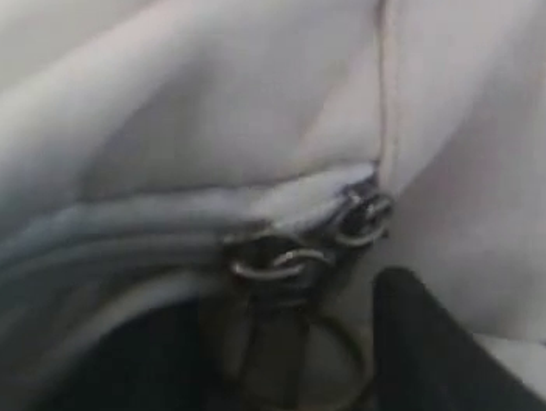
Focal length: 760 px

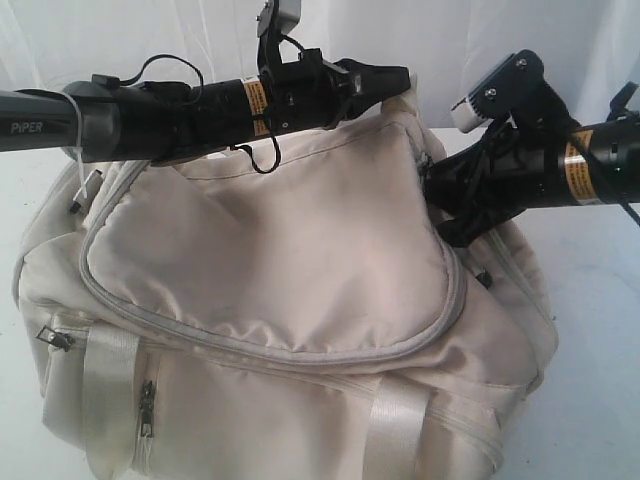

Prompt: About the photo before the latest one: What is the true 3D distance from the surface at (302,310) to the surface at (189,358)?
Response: 17 mm

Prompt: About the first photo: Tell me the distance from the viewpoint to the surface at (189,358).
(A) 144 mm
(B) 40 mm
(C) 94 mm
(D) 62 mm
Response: C

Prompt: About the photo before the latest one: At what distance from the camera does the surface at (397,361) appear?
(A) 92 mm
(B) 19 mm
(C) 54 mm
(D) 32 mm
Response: A

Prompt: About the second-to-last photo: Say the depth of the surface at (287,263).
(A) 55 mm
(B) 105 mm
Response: B

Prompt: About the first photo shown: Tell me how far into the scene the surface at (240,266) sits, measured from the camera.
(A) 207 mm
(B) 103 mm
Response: B

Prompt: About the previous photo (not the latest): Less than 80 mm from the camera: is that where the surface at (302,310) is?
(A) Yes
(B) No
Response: B

